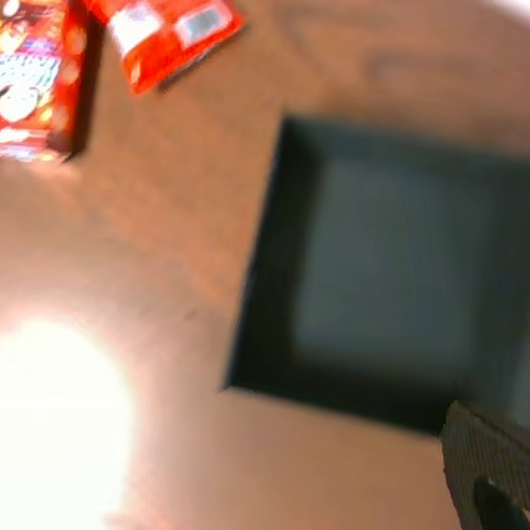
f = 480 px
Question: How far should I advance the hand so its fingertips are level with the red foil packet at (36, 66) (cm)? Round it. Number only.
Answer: 36

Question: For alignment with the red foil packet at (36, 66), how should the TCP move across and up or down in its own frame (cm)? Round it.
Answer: 14 left / 6 up

